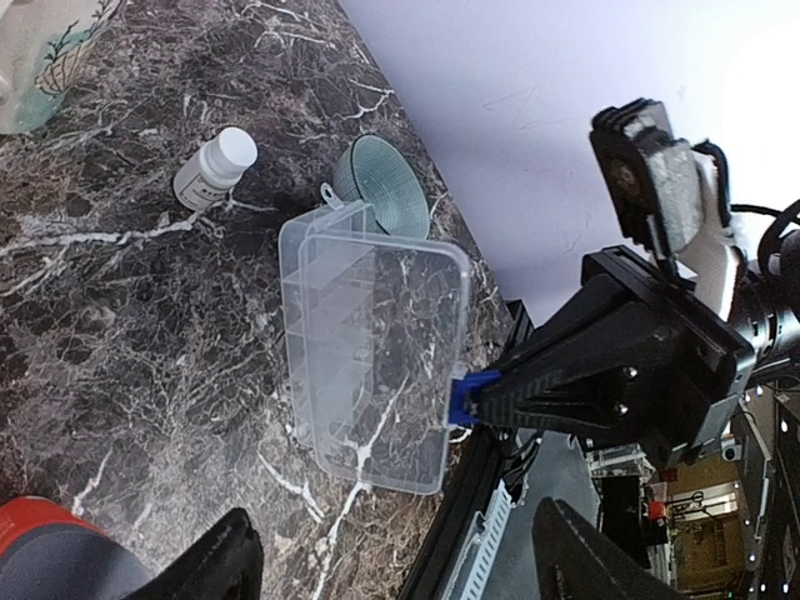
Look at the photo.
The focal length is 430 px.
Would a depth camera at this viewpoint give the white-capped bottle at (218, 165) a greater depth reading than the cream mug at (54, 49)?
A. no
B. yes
B. yes
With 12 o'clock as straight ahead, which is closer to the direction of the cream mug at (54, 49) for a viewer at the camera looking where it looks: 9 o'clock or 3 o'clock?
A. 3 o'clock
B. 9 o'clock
B. 9 o'clock
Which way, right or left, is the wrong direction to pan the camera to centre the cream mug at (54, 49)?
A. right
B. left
A. right
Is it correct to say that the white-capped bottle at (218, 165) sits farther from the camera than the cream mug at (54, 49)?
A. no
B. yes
B. yes
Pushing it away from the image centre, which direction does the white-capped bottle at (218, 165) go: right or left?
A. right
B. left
B. left
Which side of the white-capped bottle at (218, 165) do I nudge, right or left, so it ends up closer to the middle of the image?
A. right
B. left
B. left
